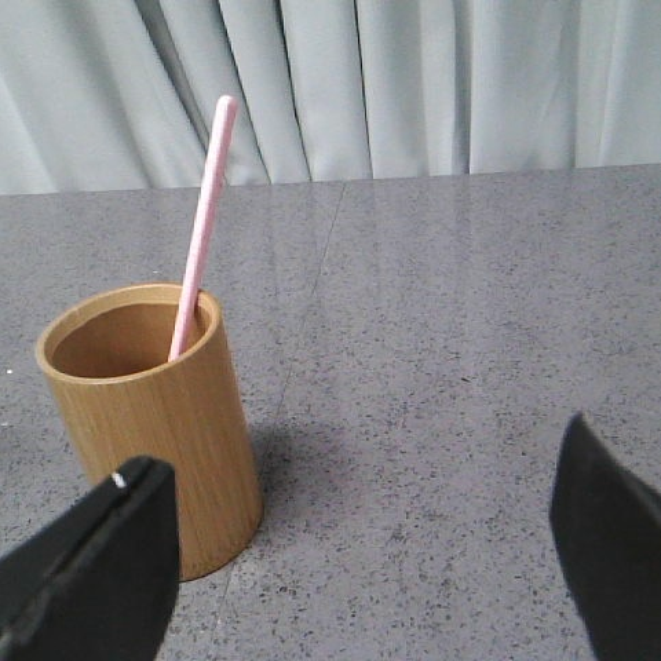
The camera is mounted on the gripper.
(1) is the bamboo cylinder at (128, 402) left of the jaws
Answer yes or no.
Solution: Yes.
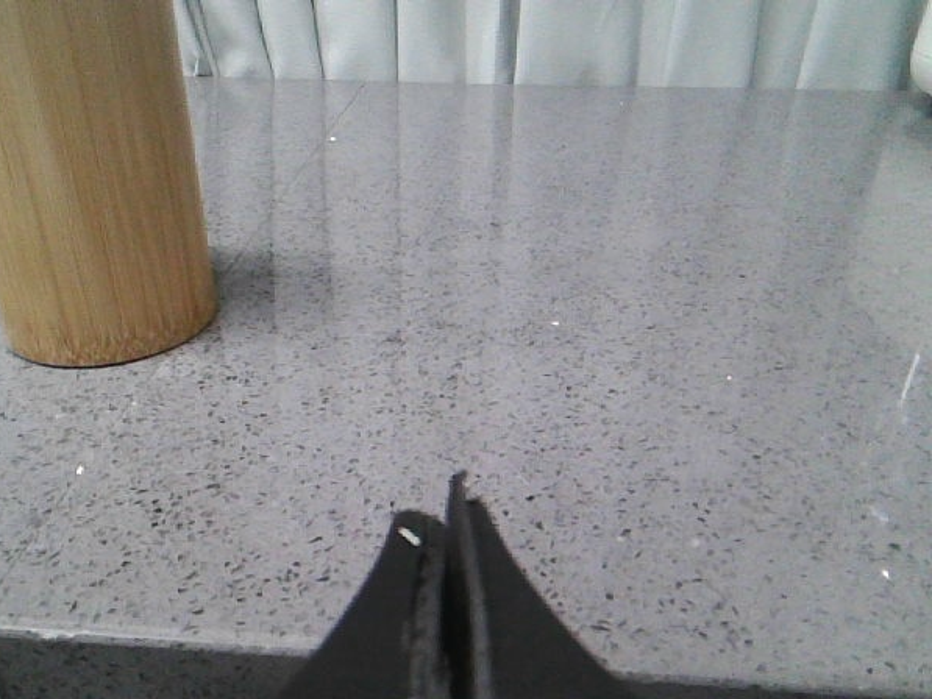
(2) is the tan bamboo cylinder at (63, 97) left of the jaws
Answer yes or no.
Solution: Yes.
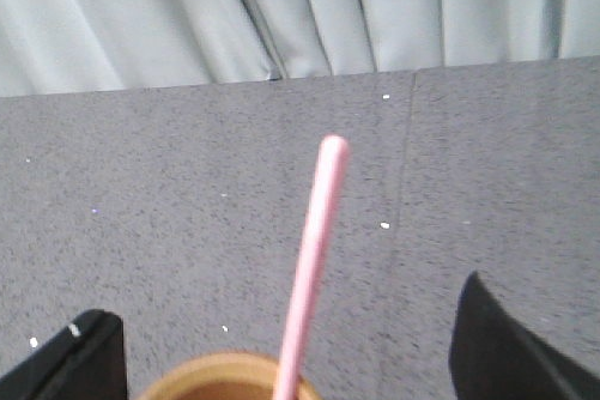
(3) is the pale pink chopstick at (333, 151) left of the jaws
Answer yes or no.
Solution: No.
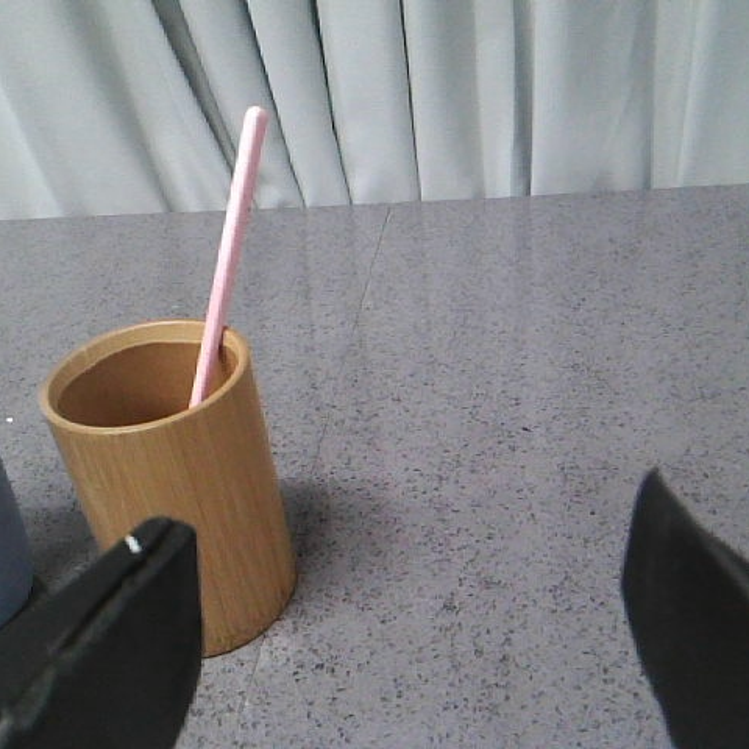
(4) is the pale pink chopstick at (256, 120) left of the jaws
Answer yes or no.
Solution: Yes.
